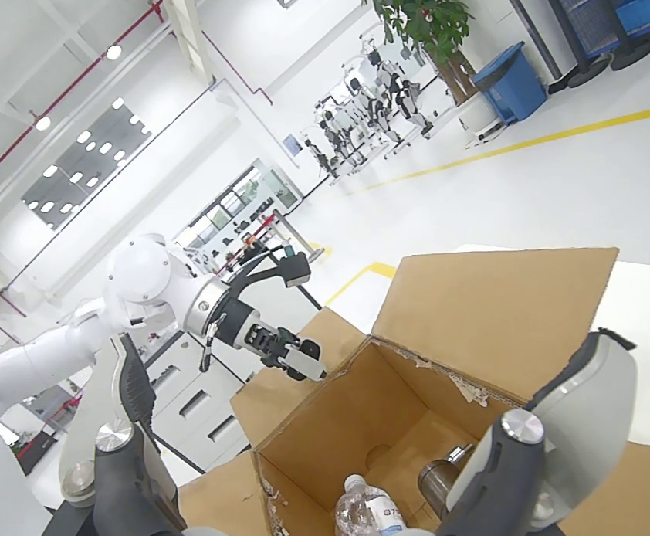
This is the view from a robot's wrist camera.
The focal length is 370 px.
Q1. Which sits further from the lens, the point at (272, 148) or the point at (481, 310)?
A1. The point at (272, 148).

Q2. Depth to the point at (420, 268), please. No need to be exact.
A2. 0.5 m.

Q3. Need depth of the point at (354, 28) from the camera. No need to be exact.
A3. 6.0 m.

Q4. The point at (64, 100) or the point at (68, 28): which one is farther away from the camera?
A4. The point at (64, 100).

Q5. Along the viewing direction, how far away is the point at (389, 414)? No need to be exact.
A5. 0.5 m.

